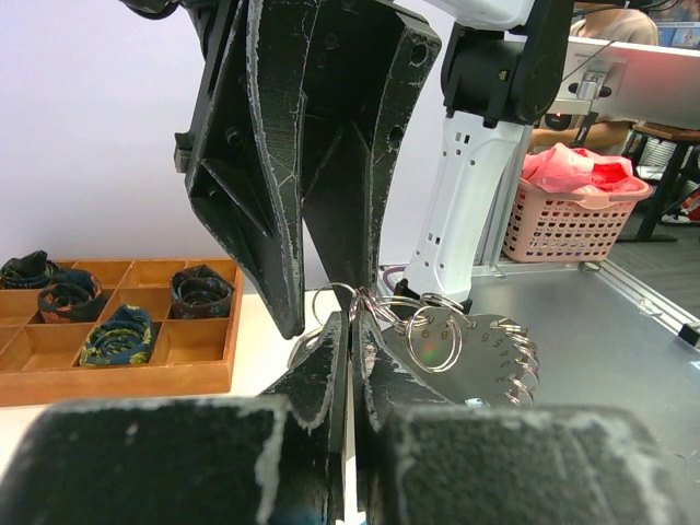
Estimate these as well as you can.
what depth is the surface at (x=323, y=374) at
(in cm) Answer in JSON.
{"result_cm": 8.9}
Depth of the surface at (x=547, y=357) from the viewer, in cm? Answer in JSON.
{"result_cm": 63.1}
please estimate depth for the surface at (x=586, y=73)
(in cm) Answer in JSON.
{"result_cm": 88.8}
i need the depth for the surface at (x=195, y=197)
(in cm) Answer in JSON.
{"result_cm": 18.1}
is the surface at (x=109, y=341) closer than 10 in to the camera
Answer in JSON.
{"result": false}
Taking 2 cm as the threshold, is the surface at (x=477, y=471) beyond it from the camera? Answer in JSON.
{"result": true}
